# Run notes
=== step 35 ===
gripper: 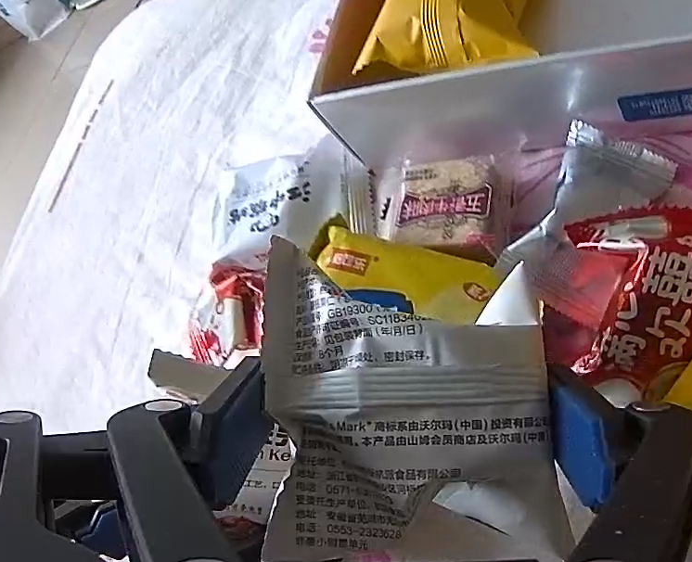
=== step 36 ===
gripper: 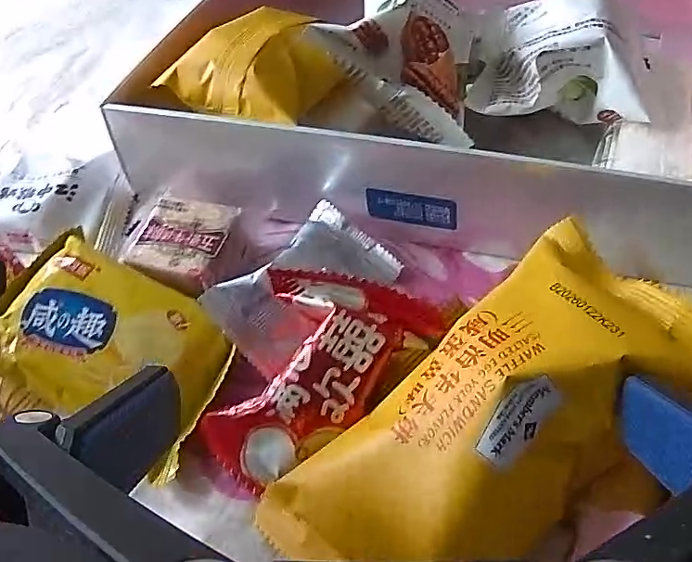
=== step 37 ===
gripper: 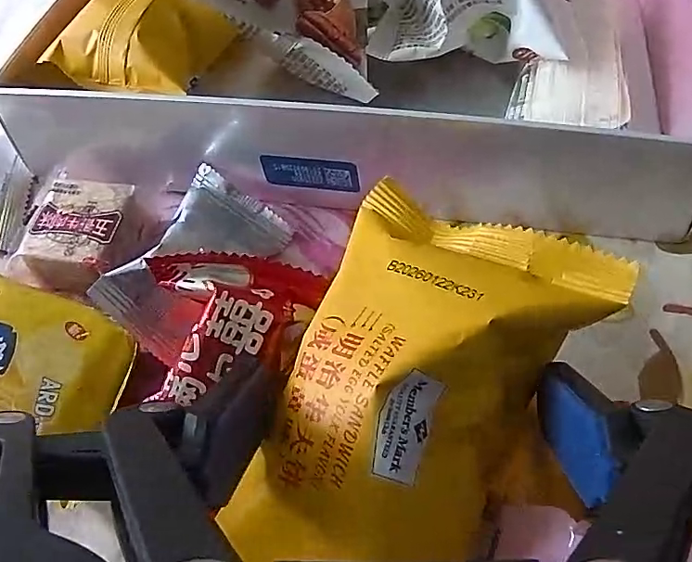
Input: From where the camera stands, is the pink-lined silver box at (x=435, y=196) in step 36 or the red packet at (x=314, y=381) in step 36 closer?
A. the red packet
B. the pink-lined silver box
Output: A.
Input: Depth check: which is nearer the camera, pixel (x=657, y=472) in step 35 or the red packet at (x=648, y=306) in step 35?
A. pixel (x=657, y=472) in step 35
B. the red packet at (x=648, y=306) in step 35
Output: A.
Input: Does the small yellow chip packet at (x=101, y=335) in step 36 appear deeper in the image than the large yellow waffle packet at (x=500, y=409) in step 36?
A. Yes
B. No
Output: A.
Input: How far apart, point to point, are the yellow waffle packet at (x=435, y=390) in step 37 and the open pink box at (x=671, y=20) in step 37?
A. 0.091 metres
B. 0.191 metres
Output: B.
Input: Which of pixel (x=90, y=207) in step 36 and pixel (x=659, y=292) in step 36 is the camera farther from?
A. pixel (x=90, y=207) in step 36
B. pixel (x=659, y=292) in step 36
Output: A.
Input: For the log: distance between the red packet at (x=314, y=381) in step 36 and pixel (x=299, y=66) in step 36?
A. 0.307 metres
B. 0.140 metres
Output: B.
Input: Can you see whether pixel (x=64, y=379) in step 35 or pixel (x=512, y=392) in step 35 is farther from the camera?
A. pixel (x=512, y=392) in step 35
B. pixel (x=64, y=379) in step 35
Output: B.
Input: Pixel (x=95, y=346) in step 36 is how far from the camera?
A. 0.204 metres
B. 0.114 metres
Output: A.
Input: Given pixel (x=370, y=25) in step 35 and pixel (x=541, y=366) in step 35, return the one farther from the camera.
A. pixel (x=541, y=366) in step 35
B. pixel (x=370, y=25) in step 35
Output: B.
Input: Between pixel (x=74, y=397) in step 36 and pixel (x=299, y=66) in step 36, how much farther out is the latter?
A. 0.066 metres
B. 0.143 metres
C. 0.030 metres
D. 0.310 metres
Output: A.
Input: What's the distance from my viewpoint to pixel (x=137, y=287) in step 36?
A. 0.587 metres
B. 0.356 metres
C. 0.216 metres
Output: C.
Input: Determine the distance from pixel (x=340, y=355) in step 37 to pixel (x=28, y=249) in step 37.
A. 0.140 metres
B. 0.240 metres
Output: A.
